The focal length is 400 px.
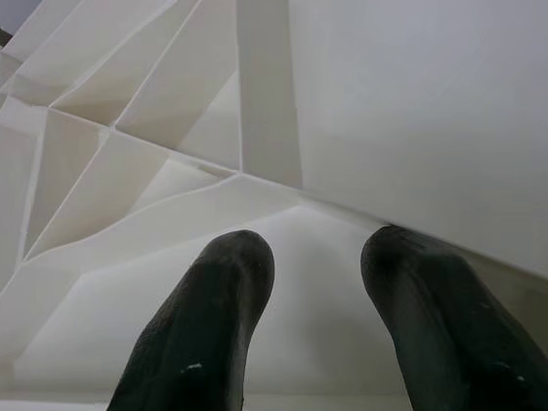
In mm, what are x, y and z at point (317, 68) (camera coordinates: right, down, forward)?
(18, -56, 162)

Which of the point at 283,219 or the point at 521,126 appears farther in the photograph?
the point at 283,219

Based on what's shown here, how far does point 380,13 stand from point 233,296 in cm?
13.2

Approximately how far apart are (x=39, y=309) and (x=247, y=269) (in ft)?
0.580

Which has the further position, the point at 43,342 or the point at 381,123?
the point at 43,342

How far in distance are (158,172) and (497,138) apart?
153mm

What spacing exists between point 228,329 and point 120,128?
16.4 cm

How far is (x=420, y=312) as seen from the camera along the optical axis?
0.068 meters

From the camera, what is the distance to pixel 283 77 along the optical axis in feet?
0.561

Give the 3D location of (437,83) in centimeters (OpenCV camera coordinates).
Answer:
(5.3, -4.0, 12.9)

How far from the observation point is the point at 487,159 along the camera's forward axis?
0.110 metres

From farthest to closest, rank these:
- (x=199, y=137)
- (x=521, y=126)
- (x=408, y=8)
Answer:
(x=199, y=137) → (x=408, y=8) → (x=521, y=126)

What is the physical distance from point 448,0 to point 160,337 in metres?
0.140

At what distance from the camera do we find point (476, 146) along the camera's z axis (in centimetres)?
11.4

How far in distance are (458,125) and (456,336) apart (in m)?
0.081

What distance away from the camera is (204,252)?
0.281 feet

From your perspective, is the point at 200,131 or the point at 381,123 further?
the point at 200,131

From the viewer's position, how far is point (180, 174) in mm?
193

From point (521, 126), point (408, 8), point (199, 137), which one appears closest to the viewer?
point (521, 126)

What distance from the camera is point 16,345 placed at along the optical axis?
212 mm

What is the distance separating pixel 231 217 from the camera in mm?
155

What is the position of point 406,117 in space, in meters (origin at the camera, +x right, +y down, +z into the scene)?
(0.044, -0.029, 0.132)

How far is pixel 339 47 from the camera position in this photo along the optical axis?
0.526ft
